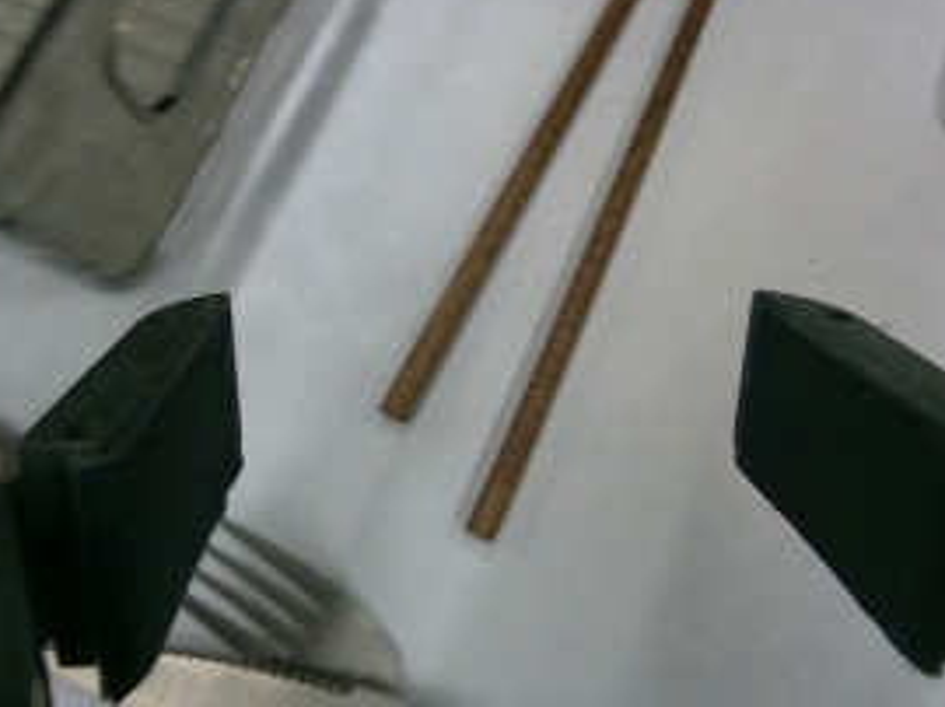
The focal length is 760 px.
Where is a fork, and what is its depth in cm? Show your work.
Pixel: (264, 600)
Opposite edges: (273, 660), (327, 579)
Size in pixels = √((327 - 273)² + (660 - 579)²) = 97 px
Real size ≈ 2.0 cm
Depth = focal length · real size / size in pixels = 760 · 2.0 / 97 = 15.7 cm
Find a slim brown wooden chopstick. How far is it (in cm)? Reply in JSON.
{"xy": [495, 498], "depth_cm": 17.3}
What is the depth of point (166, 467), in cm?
7.5
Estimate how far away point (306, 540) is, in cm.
17.3
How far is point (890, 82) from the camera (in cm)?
20.0
